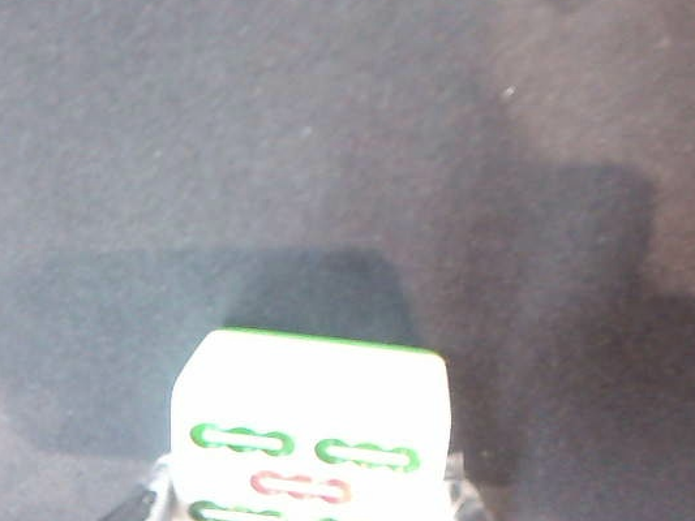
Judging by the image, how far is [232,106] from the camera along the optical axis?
0.097m

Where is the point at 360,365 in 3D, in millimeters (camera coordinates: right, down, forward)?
(2, 18, 101)

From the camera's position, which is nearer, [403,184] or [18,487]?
[403,184]

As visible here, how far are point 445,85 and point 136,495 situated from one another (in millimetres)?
77

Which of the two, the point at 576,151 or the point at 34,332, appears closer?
the point at 576,151

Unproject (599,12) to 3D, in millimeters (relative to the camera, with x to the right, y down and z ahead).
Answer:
(37, -37, 87)

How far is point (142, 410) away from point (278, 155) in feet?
0.197

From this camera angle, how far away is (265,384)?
9.5 centimetres

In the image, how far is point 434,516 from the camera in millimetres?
97

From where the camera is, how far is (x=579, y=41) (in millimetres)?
88

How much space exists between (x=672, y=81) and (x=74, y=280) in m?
0.107

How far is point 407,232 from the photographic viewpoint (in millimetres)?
102

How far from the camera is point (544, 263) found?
0.101m

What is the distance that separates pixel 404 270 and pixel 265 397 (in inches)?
1.27

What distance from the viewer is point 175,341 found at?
11.4 cm

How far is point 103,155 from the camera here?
0.103m

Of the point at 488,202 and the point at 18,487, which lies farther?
the point at 18,487

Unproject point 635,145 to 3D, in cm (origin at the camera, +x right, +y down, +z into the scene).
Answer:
(4.5, -1.8, 9.3)

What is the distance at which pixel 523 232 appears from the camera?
0.326 feet

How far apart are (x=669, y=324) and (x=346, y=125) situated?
0.215 ft

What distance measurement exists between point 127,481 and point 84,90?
8.0 centimetres
